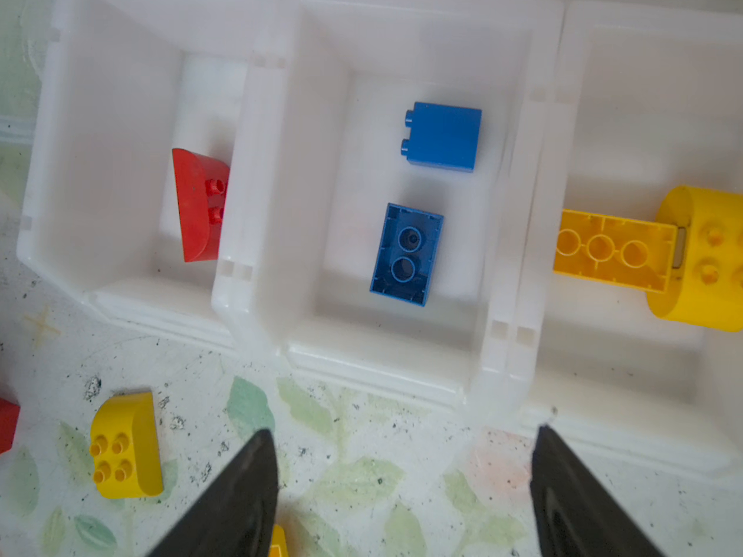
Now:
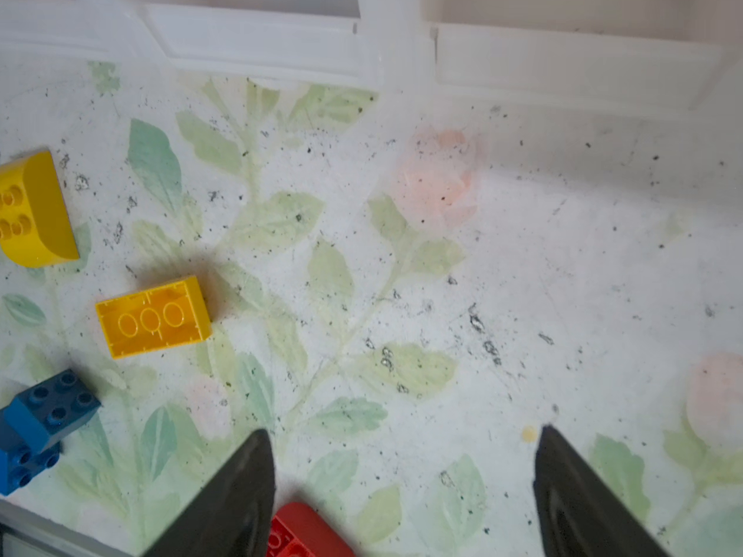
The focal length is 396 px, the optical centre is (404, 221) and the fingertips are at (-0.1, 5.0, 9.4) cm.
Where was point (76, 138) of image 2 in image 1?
[179, 384]
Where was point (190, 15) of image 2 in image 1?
[324, 355]
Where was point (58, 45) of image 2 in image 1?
[192, 338]
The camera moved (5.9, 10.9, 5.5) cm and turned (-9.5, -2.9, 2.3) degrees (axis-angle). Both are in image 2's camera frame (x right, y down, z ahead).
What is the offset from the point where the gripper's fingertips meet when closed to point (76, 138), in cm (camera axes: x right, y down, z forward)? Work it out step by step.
Match in image 1: (179, 384)
Lens distortion: small, but non-square pixels can throw off triangulation
Depth ≈ 23.5 cm
Right of the camera ≈ -19.4 cm
Down from the camera ≈ -4.7 cm
From the fingertips = (right, down, depth) − fingertips = (-19.4, -4.7, 23.5) − (-0.1, 5.0, 9.4) = (-19.3, -9.7, 14.1) cm
Between the fingers? no
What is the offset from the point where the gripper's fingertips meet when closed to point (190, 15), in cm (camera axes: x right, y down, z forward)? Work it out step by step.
Match in image 1: (324, 355)
Lens distortion: small, but non-square pixels can throw off triangulation
Depth ≈ 15.8 cm
Right of the camera ≈ -8.5 cm
Down from the camera ≈ -7.7 cm
From the fingertips = (right, down, depth) − fingertips = (-8.5, -7.7, 15.8) − (-0.1, 5.0, 9.4) = (-8.4, -12.7, 6.4) cm
Between the fingers? no
